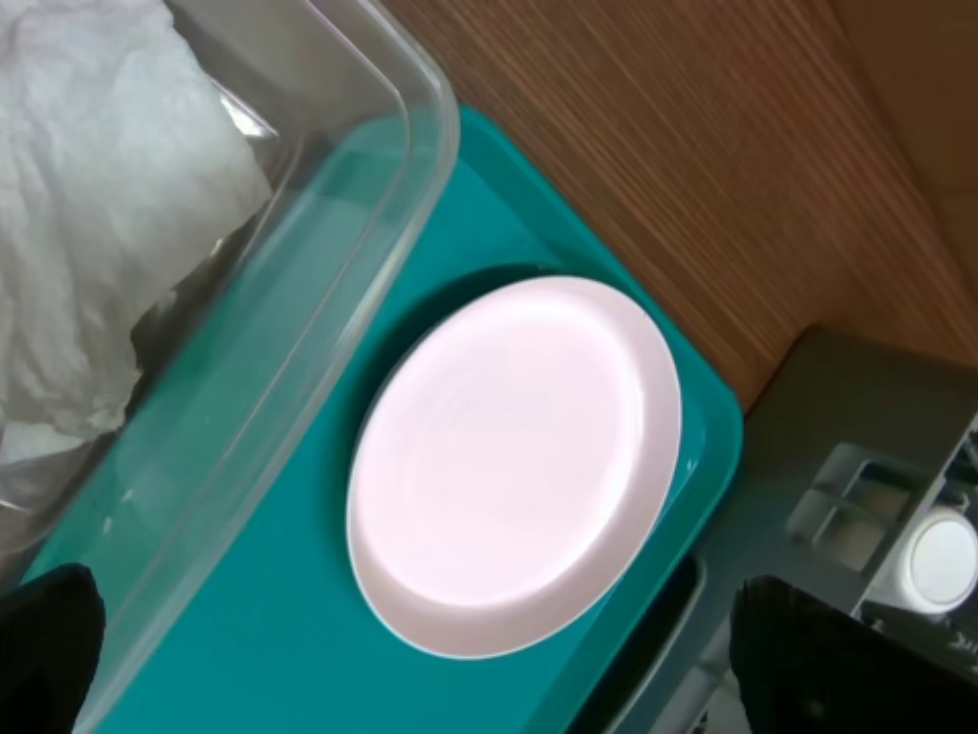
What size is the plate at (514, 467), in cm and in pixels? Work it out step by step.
Actual span ~ 18.8 cm
Opposite edges: (399, 637), (626, 296)
Span in the image = sqrt((626 - 399)**2 + (637 - 296)**2) = 410 px
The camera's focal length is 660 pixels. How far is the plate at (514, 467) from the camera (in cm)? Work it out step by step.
Depth = focal length * actual span / span in the image = 660 * 18.8 / 410 = 30.3 cm
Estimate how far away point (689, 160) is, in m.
0.334
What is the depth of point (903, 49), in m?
0.352
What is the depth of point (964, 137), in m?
0.377
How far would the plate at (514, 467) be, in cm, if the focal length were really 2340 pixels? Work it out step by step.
Depth = focal length * actual span / span in the image = 2340 * 18.8 / 410 = 107.3 cm
